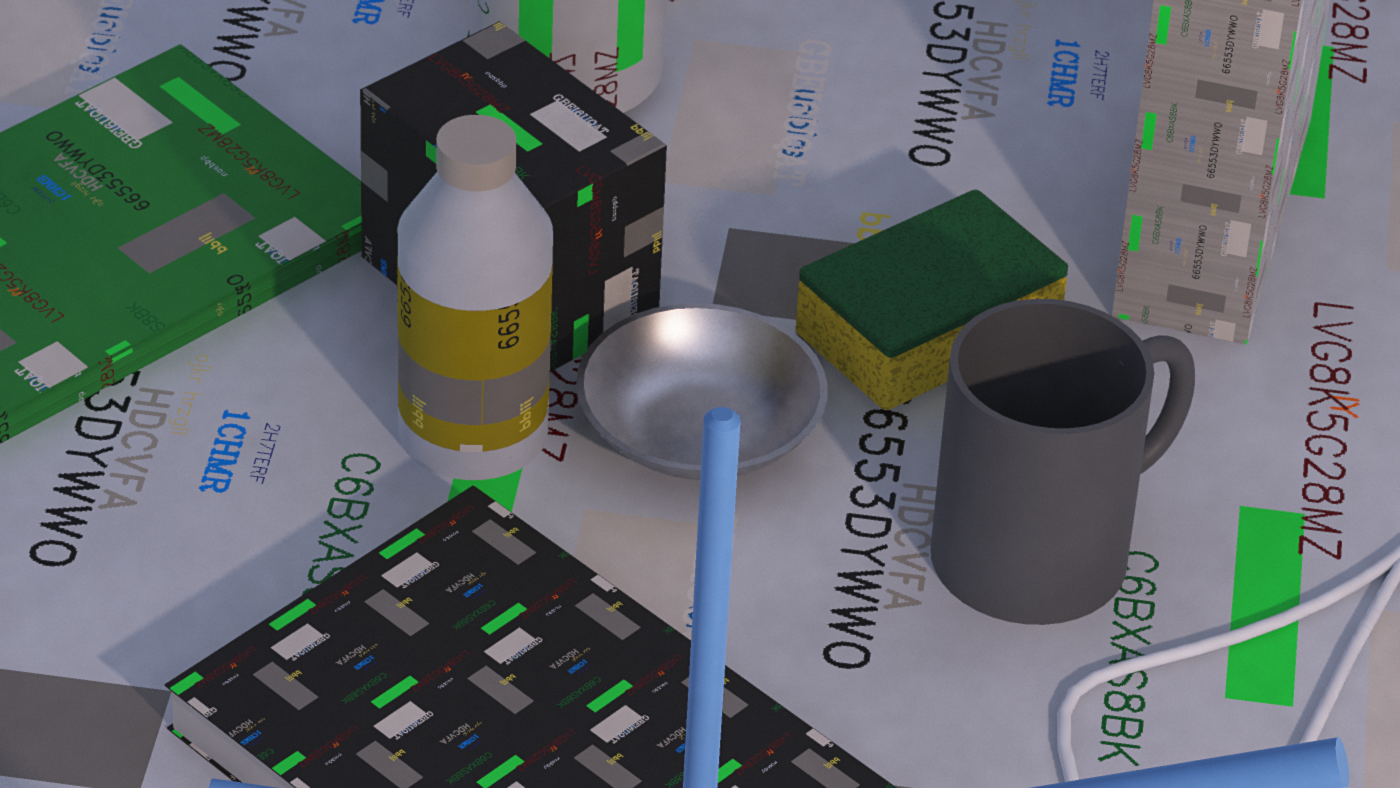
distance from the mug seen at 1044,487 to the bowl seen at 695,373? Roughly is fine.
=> Estimated: 0.2 meters.
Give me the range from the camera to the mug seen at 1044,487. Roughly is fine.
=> Somewhere near 1.7 meters.
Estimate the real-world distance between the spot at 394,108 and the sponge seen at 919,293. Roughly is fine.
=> 0.2 meters or so.
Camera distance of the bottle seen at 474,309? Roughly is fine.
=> It's 1.8 meters away.
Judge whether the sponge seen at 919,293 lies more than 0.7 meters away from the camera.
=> Yep.
